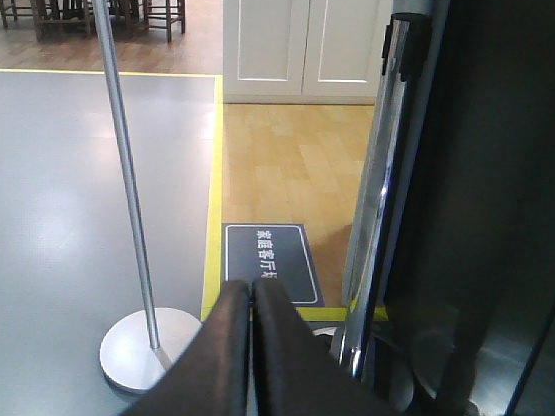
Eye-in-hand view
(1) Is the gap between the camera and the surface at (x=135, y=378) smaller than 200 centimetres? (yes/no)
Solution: Yes
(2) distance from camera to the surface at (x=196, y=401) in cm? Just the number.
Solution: 6.9
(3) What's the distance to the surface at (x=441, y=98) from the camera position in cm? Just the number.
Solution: 107.4
